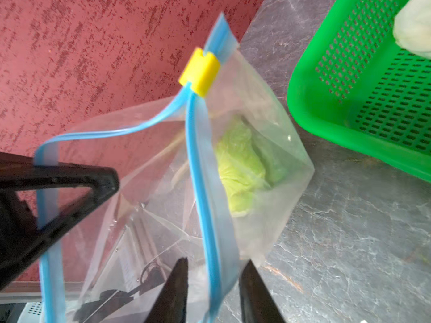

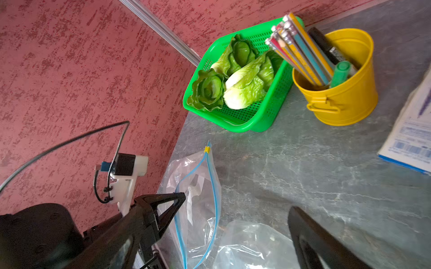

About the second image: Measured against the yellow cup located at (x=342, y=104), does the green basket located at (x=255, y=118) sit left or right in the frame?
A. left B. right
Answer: A
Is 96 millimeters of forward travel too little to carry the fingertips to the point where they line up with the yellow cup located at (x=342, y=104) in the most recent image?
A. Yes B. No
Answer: A
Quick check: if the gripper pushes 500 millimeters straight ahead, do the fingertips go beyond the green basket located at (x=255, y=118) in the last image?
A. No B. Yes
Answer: B
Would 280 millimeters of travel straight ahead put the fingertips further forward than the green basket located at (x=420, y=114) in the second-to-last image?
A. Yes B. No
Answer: A
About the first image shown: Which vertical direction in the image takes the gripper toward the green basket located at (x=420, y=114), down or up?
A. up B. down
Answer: A
